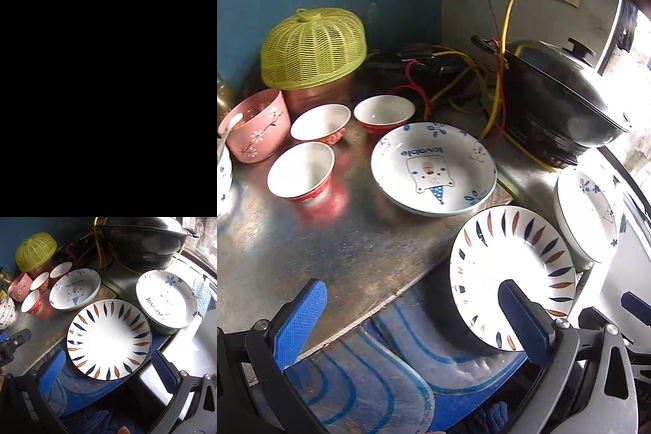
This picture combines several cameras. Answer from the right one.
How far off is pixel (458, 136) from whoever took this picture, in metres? 0.333 metres
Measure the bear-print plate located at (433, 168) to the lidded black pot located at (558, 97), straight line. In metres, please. 0.228 metres
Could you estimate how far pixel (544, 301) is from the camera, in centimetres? 24.4 centimetres
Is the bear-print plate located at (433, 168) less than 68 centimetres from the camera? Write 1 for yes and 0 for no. 1
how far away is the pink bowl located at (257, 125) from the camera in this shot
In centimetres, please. 22.3 centimetres
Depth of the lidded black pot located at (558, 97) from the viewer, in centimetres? 21.7 centimetres
